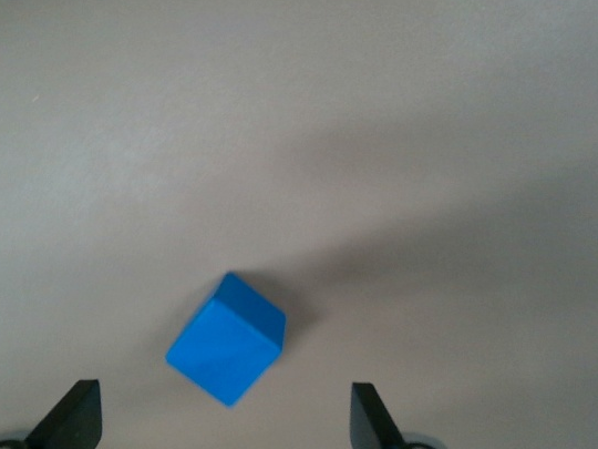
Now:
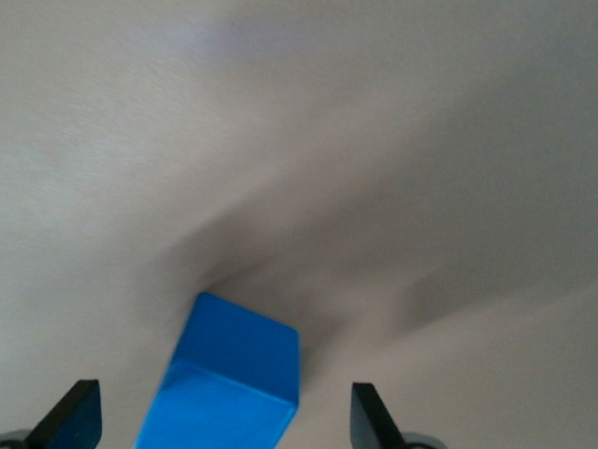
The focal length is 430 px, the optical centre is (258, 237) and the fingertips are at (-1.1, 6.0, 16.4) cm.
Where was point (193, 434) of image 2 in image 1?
[207, 354]
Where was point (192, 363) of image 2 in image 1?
[222, 304]
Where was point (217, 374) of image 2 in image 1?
[235, 314]
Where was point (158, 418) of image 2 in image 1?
[188, 338]
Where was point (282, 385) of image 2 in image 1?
[274, 334]
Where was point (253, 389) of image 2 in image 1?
[255, 331]
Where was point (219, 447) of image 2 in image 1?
[222, 368]
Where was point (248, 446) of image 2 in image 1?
[241, 371]
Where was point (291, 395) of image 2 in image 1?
[278, 340]
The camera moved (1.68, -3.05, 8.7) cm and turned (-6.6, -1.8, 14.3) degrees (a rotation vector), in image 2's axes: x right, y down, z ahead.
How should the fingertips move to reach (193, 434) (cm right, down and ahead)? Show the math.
Match in image 1: (207, 354)
Lens distortion: small
Without the rotation = (207, 354) rotated by (6.6, 1.8, -14.3) degrees = (245, 309)
Shift in y = 309 - 434 = -125 px
Pixels from centre = 309 - 237 = 72 px
Depth = (focal length * move down - pixels from centre * move ahead) / shift = (430 * (-3.05) - 72 * 8.7) / (-125) = (-1311.5 - 626.4) / (-125) = -1937.9 / (-125) = 15.5 cm
Right of the camera = (x - centre x) * depth / focal length = (193 - 258) * 15.5 / 430 = -2.3 cm
Down from the camera = (y - centre y) * depth / focal length = (434 - 237) * 15.5 / 430 = 7.1 cm
Offset = (right, down, depth) - fingertips = (-2.3, 7.1, 15.5) - (-1.1, 6.0, 16.4) = (-1.2, 1.1, -0.9) cm
Would the fingertips close on that exact spot? maybe
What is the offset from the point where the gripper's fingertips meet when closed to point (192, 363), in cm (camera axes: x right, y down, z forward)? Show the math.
Match in image 1: (222, 304)
Lens distortion: small
Without the rotation = (222, 304) rotated by (6.6, 1.8, -14.3) degrees = (247, 259)
Shift in y = 259 - 363 = -104 px
Pixels from centre = 259 - 237 = 22 px
Depth = (focal length * move down - pixels from centre * move ahead) / shift = (430 * (-3.05) - 22 * 8.7) / (-104) = (-1311.5 - 191.4) / (-104) = -1502.9 / (-104) = 14.5 cm
Right of the camera = (x - centre x) * depth / focal length = (192 - 258) * 14.5 / 430 = -2.2 cm
Down from the camera = (y - centre y) * depth / focal length = (363 - 237) * 14.5 / 430 = 4.2 cm
Offset = (right, down, depth) - fingertips = (-2.2, 4.2, 14.5) - (-1.1, 6.0, 16.4) = (-1.1, -1.8, -1.9) cm
Would the fingertips close on that exact spot? no
